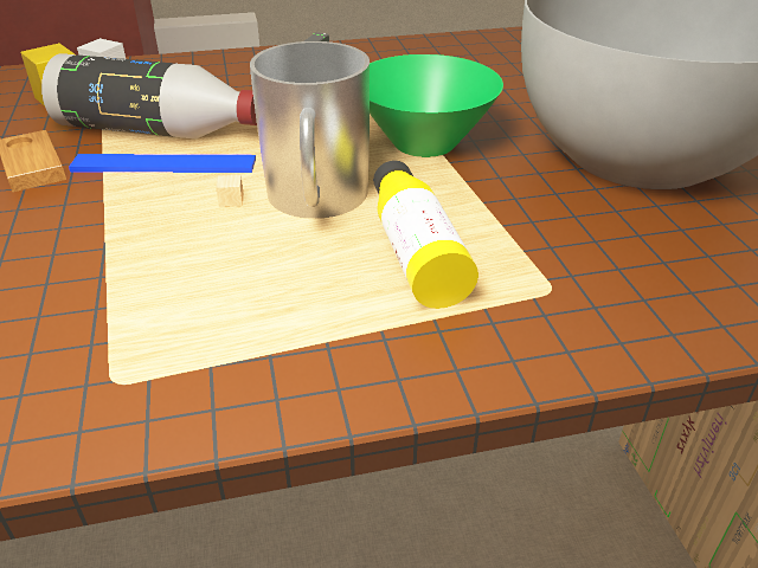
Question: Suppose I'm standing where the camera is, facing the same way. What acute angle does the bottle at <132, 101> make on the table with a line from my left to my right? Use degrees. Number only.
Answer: 13

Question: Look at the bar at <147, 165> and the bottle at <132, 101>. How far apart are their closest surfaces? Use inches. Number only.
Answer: 0.9

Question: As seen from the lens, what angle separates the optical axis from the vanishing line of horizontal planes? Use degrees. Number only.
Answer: 38

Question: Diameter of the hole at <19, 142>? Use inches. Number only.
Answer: 0.8

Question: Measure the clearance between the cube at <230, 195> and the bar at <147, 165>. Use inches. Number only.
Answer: 1.4

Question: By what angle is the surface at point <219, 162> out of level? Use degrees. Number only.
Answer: 2

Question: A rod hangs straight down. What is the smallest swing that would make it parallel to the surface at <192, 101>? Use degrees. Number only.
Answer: 24

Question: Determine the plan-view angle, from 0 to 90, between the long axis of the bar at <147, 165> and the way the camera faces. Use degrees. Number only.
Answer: 89

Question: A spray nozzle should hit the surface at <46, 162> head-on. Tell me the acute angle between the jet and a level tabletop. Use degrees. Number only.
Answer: 89

